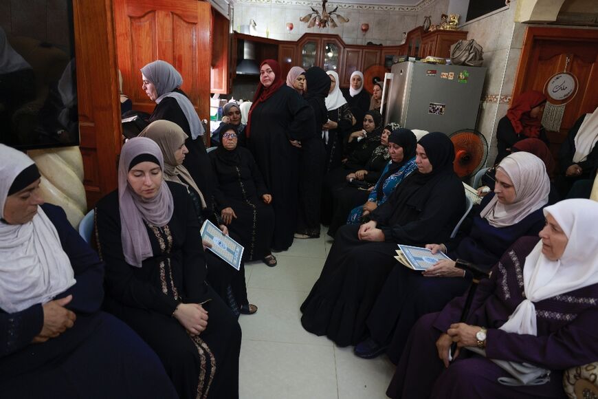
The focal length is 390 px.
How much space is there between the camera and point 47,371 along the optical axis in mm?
1188

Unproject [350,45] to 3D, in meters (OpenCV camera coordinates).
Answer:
(0.94, -2.84, 7.11)

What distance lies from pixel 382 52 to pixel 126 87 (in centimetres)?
487

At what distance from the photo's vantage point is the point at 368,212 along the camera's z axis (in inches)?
113

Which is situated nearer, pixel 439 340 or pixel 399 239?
pixel 439 340

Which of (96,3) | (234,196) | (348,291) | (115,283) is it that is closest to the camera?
(115,283)

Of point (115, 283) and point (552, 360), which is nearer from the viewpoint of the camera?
point (552, 360)

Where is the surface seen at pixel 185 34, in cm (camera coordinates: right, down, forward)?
(-109, -157, 369)

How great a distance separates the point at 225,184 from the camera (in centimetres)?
307

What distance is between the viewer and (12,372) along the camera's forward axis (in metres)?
1.15

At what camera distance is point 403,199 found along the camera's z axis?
245cm

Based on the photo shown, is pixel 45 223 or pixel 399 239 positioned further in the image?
pixel 399 239

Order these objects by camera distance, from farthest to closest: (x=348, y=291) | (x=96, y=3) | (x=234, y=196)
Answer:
(x=234, y=196) → (x=348, y=291) → (x=96, y=3)

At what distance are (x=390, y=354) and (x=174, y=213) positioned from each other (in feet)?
4.30

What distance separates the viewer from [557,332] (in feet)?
4.35

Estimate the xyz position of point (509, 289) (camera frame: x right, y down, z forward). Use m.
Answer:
(0.84, 0.36, 1.53)

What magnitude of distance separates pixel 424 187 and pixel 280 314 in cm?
121

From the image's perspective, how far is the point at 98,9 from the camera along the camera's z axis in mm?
1850

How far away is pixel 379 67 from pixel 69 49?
6.19 m

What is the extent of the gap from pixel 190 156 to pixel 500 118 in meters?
3.09

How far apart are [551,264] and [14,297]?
5.88ft

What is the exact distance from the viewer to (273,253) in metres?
3.40

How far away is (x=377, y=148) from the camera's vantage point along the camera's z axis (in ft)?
12.5
